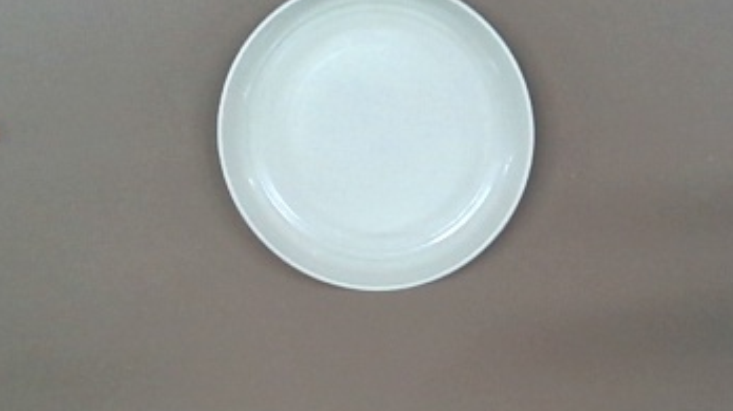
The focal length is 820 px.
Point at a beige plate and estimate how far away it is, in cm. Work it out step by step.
Pixel: (375, 133)
Endpoints: (263, 21), (489, 247)
Size in pixels = √((489 − 263)² + (247 − 21)²) = 320 px
Real size ≈ 20.1 cm
Distance = focal length × real size / size in pixels = 820 × 20.1 / 320 = 51.5 cm
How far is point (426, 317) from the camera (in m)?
0.571
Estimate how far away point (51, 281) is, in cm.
56.1
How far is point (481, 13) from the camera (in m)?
0.515
